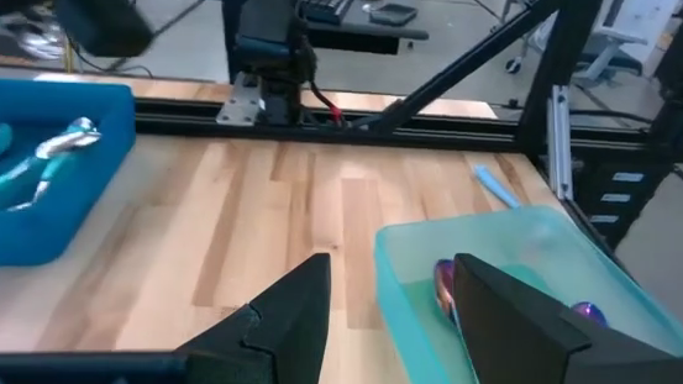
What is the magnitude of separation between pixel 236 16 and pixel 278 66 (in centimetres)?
45.5

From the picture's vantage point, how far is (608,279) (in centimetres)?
31.7

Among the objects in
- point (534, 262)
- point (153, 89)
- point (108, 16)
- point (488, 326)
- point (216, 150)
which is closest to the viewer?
point (488, 326)

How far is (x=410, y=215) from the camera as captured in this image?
45.0cm

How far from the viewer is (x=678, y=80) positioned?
0.557 meters

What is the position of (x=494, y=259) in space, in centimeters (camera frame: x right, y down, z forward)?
(15.1, 6.7, 38.6)

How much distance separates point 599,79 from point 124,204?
144.55 inches

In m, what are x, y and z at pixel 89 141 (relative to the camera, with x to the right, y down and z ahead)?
(-0.248, -0.050, 0.403)

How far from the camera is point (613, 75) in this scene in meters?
3.123

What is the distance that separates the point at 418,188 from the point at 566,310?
0.428 meters

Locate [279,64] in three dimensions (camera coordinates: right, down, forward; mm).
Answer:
(-74, -154, 490)

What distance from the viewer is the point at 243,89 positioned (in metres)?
0.634

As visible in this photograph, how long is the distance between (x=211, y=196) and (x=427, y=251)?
0.247m

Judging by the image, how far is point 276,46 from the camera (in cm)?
47.2

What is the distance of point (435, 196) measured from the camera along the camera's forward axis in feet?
1.582

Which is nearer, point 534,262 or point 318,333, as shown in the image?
point 318,333

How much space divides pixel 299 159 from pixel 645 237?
2.050 meters

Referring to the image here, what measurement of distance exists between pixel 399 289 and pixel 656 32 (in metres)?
3.662

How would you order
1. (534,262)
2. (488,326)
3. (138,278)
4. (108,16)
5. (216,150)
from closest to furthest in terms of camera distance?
(488,326) < (108,16) < (138,278) < (534,262) < (216,150)

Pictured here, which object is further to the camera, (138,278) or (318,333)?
(138,278)

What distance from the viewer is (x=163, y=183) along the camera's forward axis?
46.4cm

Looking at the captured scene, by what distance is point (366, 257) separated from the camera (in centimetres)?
39.3

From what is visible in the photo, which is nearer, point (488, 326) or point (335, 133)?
point (488, 326)
